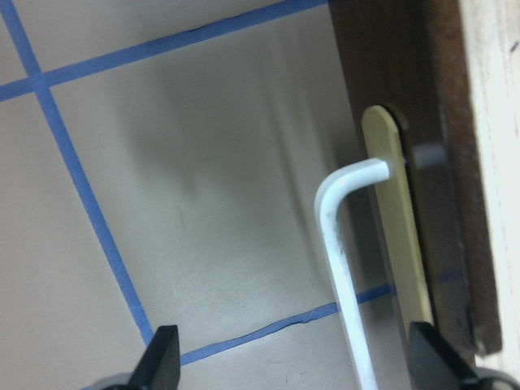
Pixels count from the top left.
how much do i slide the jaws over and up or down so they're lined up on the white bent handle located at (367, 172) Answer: Translate 1.2 inches right and 2.7 inches up.
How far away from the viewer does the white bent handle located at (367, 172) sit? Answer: The camera is 5.9 inches from the white bent handle located at (367, 172).
